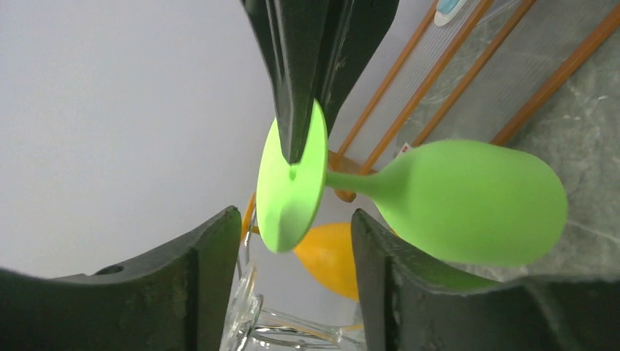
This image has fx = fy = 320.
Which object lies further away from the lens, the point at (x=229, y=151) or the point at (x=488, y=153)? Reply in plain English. Between the point at (x=229, y=151) and the point at (x=488, y=153), the greater distance from the camera belongs to the point at (x=229, y=151).
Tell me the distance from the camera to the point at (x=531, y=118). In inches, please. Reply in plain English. The distance between the lens and the point at (x=531, y=118) is 18.0 in.
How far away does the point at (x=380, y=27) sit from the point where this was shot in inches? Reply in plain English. The distance from the camera to the point at (x=380, y=27) is 4.9 in.
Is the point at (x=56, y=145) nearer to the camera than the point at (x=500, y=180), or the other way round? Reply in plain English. From the camera's viewpoint, the closer of the point at (x=500, y=180) and the point at (x=56, y=145) is the point at (x=500, y=180).
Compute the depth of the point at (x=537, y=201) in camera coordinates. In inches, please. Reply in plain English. From the look of it, the point at (x=537, y=201) is 6.8 in from the camera.
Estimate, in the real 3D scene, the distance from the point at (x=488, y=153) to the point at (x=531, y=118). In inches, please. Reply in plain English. The straight-line distance between the point at (x=488, y=153) and the point at (x=531, y=118) is 14.1 in.
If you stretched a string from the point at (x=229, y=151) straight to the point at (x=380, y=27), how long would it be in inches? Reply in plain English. Going straight from the point at (x=229, y=151) to the point at (x=380, y=27) covers 21.7 in.
